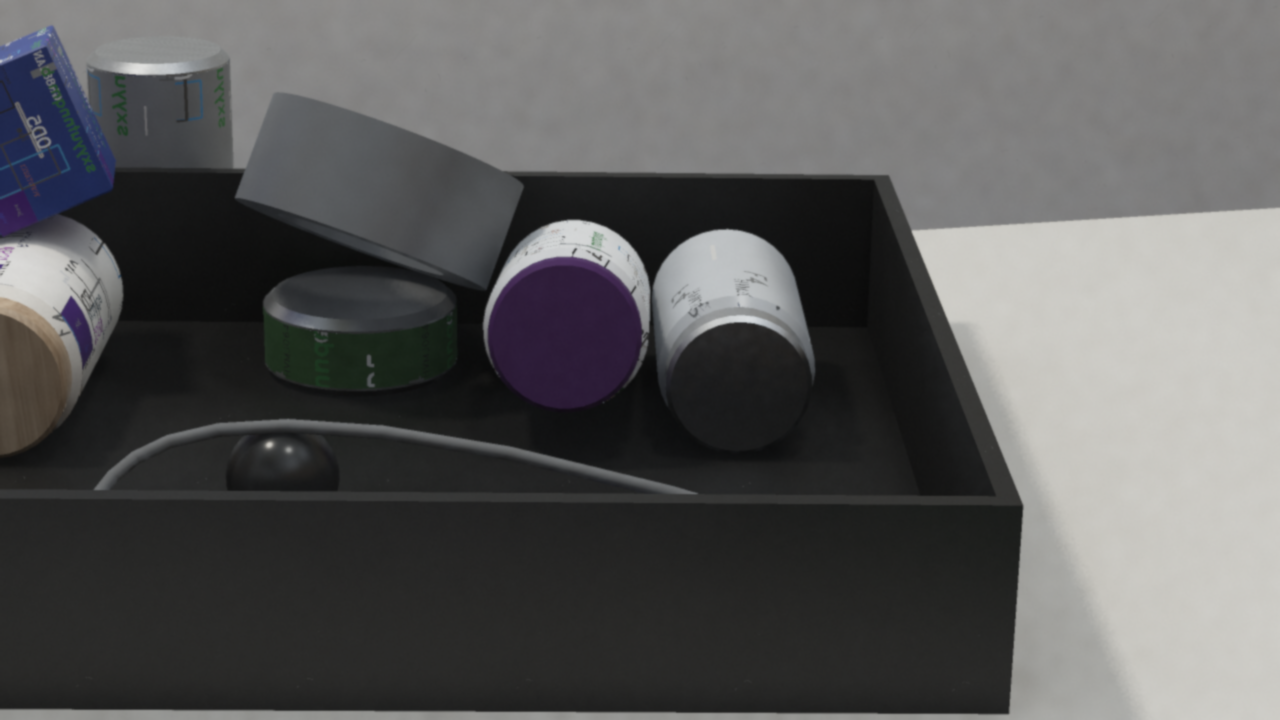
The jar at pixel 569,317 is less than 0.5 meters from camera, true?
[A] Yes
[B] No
[B]
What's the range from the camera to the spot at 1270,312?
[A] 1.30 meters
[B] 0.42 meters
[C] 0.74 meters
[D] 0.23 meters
[A]
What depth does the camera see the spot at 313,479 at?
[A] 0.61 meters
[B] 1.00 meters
[B]
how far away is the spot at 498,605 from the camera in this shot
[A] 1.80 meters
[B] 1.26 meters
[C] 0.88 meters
[C]
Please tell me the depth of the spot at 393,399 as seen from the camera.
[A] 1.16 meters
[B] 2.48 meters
[A]
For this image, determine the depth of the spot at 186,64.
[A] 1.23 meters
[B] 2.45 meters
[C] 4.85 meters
[A]
